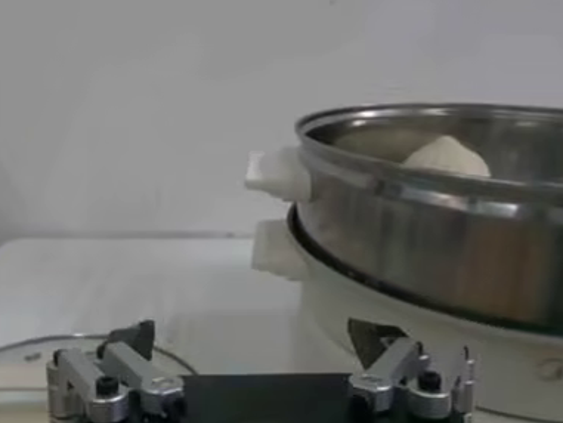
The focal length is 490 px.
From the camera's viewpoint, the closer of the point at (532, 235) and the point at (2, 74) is the point at (532, 235).
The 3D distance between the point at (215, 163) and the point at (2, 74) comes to 324 mm.
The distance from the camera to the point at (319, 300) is 330 mm.
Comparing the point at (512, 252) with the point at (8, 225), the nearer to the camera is the point at (512, 252).
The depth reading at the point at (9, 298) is 541 mm.
